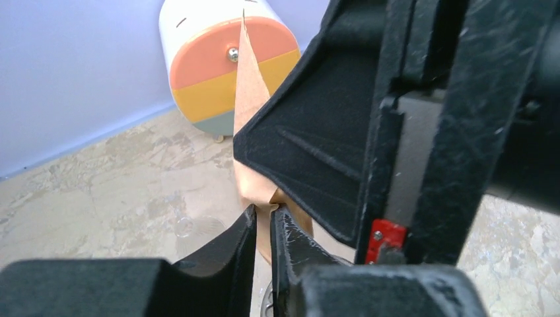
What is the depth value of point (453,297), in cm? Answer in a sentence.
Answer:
The range from the camera to point (453,297) is 3.1 cm.
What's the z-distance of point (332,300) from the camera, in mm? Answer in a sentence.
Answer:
From the lens, point (332,300) is about 31 mm away.
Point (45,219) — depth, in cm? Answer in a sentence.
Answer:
In camera coordinates, point (45,219) has a depth of 55.0 cm.
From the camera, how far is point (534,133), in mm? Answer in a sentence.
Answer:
The z-distance from the camera to point (534,133) is 52 mm.
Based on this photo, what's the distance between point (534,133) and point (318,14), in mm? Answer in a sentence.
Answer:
Going straight from point (534,133) to point (318,14) covers 735 mm.
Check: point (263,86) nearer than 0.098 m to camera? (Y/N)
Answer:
N.
